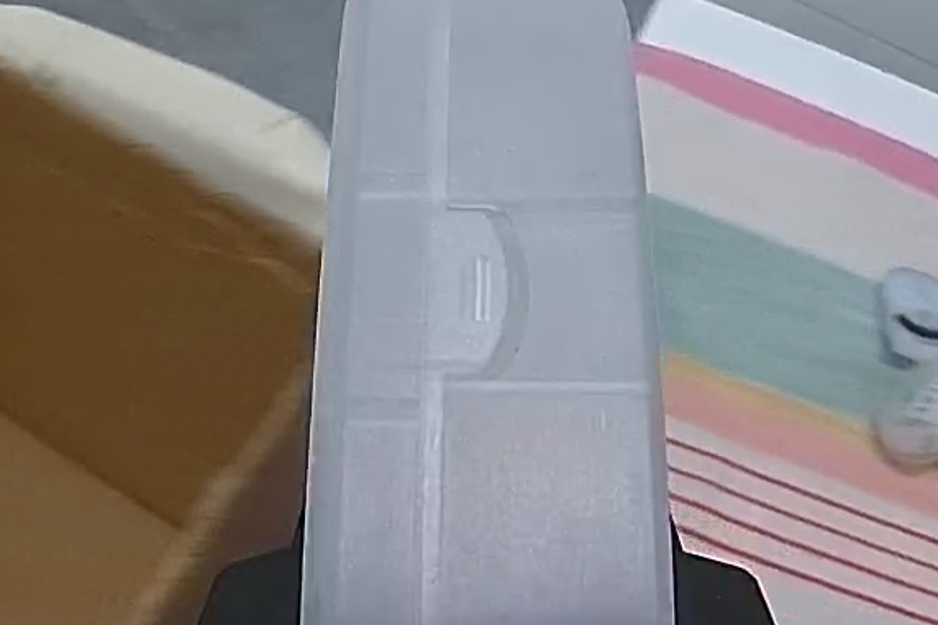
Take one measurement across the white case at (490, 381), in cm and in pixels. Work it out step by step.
True size ~ 2.8 cm
Edges: (314, 381), (658, 381)
Size in pixels = 658 - 314 = 344 px
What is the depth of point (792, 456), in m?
0.392
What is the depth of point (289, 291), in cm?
23.0
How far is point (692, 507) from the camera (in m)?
0.372
